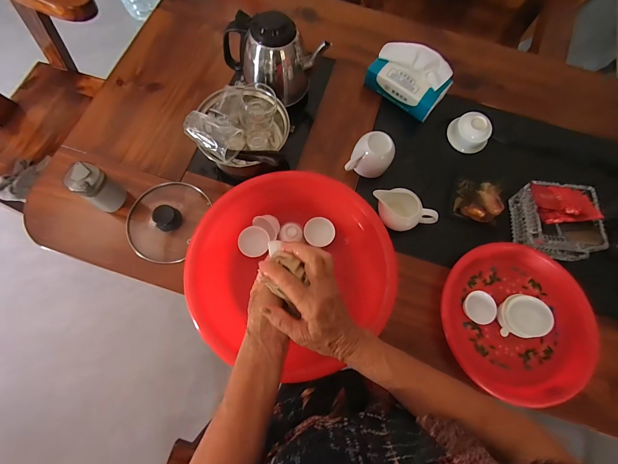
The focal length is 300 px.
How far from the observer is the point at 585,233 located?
54.2cm

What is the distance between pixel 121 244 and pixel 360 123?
515mm

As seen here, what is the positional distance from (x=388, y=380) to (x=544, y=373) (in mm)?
360

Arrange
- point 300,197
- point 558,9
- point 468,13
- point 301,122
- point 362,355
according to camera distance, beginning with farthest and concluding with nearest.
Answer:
1. point 468,13
2. point 558,9
3. point 301,122
4. point 300,197
5. point 362,355

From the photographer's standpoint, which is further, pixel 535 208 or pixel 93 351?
pixel 93 351

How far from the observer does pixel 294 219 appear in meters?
0.54

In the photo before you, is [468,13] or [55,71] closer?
[55,71]

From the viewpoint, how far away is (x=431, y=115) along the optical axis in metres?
0.64

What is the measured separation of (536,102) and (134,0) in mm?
1870

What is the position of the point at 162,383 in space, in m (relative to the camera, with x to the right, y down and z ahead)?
(-0.559, 0.579, 1.147)

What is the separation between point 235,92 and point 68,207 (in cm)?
37.0

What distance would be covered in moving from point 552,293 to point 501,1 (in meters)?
1.38

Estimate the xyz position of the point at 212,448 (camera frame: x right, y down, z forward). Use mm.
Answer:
(-93, 209, 291)

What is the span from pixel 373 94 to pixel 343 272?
1.303 ft

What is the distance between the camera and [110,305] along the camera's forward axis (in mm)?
1150

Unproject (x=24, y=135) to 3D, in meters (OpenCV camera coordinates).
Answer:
(-0.929, -0.313, 0.980)

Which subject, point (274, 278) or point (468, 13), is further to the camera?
point (468, 13)

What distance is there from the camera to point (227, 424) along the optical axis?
0.993 ft

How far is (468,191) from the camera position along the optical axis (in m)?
0.59

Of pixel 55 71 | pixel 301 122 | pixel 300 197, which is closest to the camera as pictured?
pixel 300 197

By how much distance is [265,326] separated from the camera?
0.34 metres

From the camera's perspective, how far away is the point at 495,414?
11.59 inches

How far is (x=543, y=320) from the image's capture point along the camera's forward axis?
46.5cm
